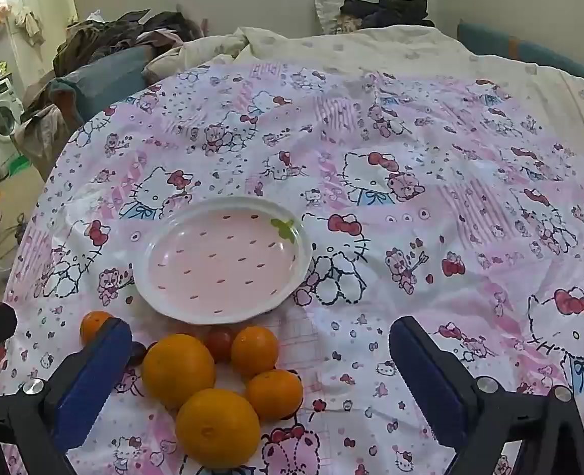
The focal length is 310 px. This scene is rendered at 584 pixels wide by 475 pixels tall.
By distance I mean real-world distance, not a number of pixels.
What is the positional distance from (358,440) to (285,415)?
0.059 m

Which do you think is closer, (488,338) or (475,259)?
(488,338)

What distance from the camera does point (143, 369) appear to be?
0.219 meters

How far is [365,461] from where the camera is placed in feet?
0.583

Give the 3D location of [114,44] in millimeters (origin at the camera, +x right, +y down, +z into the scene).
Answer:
(-536, -605, 722)

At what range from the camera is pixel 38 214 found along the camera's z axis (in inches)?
15.75

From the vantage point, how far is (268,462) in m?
0.187

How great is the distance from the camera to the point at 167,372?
211 millimetres

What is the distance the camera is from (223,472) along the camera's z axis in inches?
7.00

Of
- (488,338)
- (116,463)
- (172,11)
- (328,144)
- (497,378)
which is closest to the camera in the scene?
(116,463)

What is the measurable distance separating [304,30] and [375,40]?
486 mm

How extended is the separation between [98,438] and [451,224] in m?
0.431

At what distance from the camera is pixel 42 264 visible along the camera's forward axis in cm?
33.1

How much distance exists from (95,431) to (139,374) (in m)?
0.073

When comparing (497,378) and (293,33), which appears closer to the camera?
(497,378)

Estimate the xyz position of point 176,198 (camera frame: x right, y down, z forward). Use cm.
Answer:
(-16.5, -5.7, 42.7)

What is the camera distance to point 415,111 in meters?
0.591

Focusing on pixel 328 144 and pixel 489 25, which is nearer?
pixel 328 144

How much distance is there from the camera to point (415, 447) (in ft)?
0.589

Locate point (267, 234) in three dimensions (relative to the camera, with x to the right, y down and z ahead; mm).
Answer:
(-30, -3, 383)

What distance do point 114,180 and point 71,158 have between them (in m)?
0.126

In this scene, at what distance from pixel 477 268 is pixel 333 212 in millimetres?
192

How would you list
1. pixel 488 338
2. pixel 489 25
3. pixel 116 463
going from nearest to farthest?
pixel 116 463, pixel 488 338, pixel 489 25
